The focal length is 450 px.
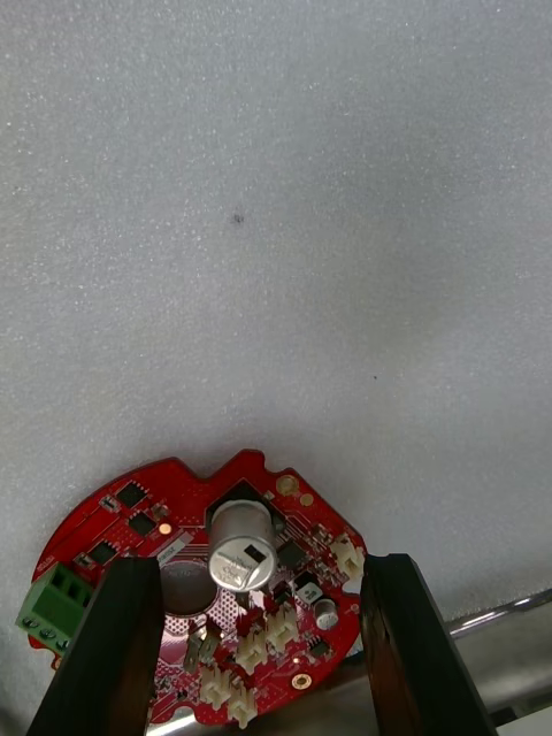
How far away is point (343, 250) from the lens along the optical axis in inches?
4.21

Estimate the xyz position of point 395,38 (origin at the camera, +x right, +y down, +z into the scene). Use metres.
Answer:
(0.027, -0.067, 0.094)

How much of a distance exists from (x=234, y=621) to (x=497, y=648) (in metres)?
0.10

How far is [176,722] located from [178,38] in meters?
0.19

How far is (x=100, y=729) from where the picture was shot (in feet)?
0.21

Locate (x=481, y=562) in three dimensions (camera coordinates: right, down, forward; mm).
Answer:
(75, 71, 154)

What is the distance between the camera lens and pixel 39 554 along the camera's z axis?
0.12 metres

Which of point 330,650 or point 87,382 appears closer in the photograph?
point 87,382

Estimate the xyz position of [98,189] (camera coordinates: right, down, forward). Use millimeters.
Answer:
(-34, -35, 93)

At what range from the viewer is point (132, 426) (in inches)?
4.40

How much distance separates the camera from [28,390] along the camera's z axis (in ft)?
0.34

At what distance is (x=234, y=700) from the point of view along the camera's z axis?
0.421 feet

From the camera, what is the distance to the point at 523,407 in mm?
133

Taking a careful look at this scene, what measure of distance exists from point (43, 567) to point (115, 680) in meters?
0.06

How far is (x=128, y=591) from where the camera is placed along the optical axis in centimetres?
9.0

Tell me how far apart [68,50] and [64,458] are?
0.289 feet

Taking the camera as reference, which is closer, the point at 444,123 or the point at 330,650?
the point at 444,123

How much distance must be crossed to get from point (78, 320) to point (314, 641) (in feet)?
0.37

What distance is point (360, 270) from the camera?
109 millimetres

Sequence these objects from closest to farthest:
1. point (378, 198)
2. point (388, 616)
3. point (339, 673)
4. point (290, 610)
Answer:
point (388, 616) < point (378, 198) < point (290, 610) < point (339, 673)

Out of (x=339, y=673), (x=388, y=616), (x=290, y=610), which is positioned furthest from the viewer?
(x=339, y=673)

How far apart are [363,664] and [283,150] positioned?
0.16 m
